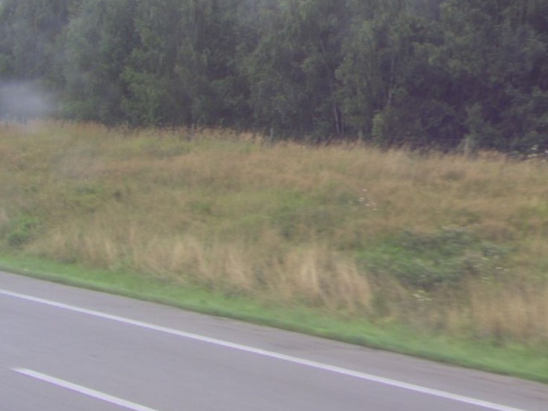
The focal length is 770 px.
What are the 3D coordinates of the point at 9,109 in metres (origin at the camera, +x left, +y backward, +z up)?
(20.76, -69.57, 7.26)

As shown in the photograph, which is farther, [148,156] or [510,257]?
[148,156]

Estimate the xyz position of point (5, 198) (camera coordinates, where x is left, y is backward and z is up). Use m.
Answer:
(10.54, -34.41, 0.16)

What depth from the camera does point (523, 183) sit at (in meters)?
24.1

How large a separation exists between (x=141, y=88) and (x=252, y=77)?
850 cm

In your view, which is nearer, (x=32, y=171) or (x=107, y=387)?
(x=107, y=387)

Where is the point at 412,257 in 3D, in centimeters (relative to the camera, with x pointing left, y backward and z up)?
(-360, -1986, -130)

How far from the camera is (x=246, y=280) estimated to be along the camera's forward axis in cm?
2059

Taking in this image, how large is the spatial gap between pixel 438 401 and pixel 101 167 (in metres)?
29.1

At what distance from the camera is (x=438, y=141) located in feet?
135

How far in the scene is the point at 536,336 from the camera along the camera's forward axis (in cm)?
1495

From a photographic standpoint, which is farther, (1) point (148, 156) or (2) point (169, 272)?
(1) point (148, 156)

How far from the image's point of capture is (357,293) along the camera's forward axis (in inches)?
736

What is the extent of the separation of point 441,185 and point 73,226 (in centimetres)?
1216

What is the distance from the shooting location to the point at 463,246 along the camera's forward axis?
19742 mm

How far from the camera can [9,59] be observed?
6825 cm

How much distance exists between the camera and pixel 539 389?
402 inches

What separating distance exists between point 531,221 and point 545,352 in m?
6.49

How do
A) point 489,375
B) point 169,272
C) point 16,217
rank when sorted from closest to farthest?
point 489,375, point 169,272, point 16,217

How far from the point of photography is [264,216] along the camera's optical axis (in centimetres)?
2502

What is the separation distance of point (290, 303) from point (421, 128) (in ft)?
74.7

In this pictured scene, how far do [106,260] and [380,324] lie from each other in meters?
10.6

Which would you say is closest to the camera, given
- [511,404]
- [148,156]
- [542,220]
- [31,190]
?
[511,404]
